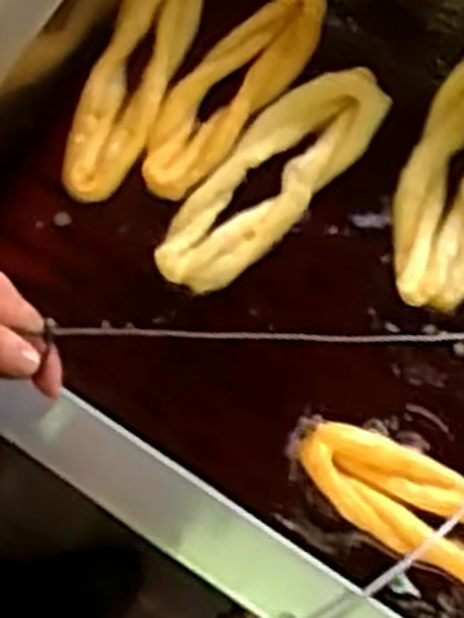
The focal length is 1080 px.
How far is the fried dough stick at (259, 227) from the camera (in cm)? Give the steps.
Edges: (369, 71), (168, 283)
True size ≈ 26.1 cm
Size in the image = √((369 − 168)² + (283 − 71)²) = 292 px
Depth = focal length × true size / size in the image = 1080 × 26.1 / 292 = 96.5 cm
